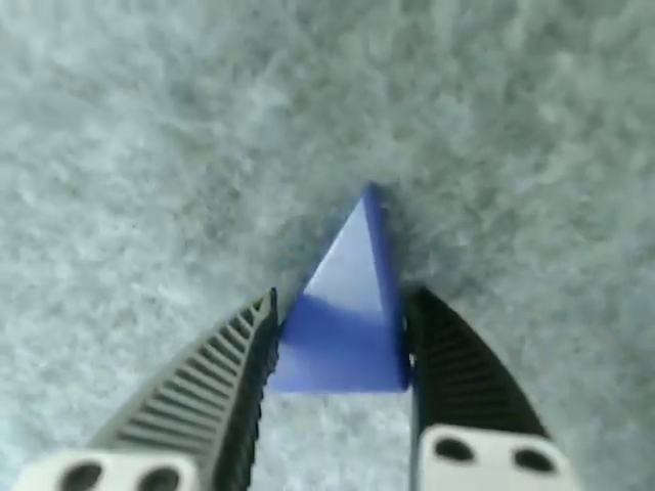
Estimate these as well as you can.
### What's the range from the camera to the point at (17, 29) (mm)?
99 mm

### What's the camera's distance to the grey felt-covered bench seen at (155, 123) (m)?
0.105 m

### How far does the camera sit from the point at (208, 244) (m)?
0.116 m

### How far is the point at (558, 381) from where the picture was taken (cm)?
12.6 cm

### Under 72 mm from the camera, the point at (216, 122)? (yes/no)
no

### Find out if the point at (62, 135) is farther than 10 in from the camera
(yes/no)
no

